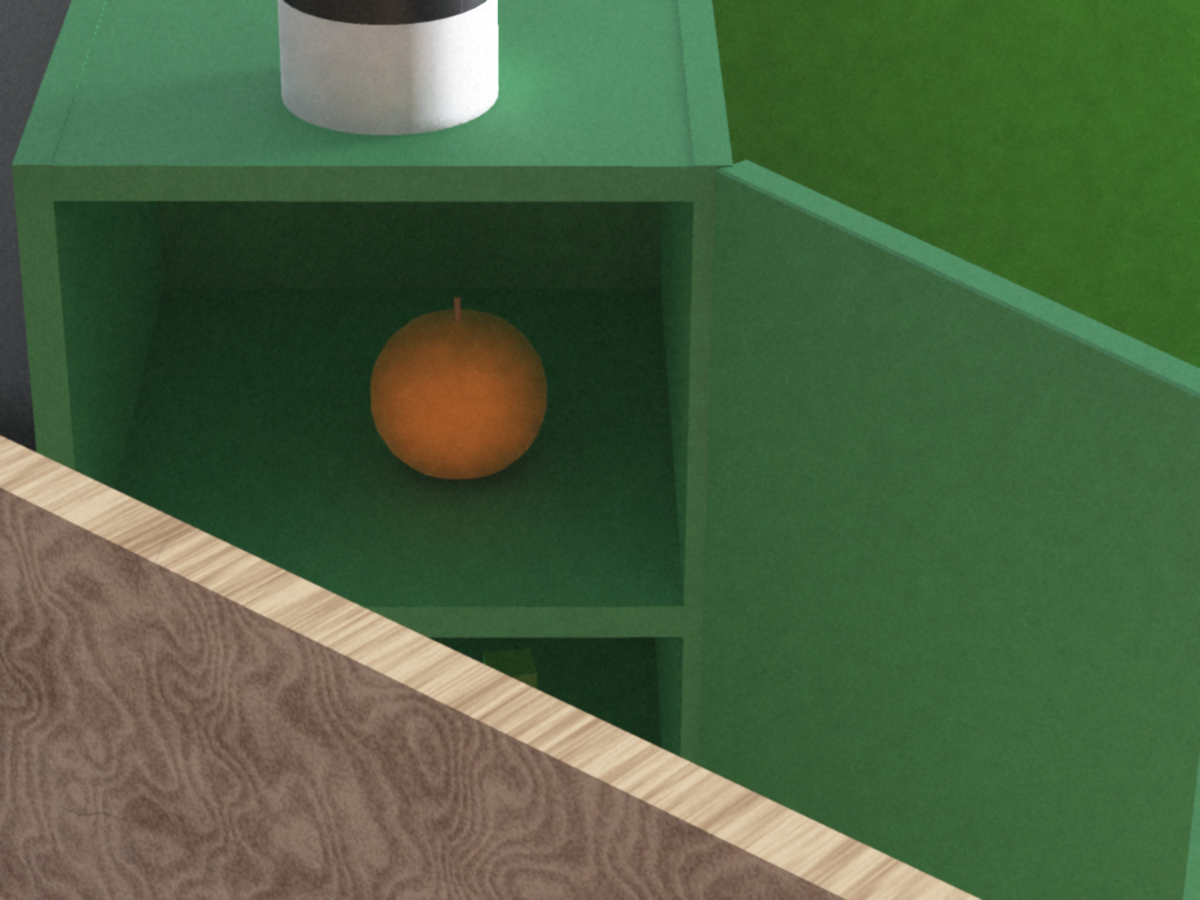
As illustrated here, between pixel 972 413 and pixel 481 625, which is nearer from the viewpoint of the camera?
pixel 972 413

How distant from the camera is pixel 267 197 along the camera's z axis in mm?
1082

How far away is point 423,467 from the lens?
1.225 m

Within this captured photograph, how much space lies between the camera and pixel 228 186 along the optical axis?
42.53 inches

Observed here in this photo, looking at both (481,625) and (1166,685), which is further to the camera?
(481,625)

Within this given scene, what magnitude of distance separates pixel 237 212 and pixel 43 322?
27.9cm

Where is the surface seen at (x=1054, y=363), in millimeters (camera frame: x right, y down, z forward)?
(138, -26, 979)

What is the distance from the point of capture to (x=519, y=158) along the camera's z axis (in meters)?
1.084

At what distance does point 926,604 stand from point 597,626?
0.151 meters

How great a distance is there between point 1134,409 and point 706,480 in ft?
0.711

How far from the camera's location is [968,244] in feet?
6.521

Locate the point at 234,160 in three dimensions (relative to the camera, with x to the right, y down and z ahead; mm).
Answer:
(-123, -97, 1081)

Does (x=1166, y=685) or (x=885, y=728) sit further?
(x=885, y=728)

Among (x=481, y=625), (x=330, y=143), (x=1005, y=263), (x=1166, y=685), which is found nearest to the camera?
(x=1166, y=685)

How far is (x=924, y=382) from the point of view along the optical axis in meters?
1.029

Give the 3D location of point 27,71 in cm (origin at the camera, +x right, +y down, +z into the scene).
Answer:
(-31.3, -20.7, 175.8)

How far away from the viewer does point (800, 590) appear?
1112 millimetres

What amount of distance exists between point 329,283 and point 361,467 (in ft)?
0.531

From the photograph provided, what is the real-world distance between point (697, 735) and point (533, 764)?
1.335ft

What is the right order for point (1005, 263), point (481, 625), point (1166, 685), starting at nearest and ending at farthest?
point (1166, 685), point (481, 625), point (1005, 263)

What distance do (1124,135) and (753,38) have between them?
274mm

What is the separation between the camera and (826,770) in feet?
3.715

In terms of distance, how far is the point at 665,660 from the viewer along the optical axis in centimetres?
134.3
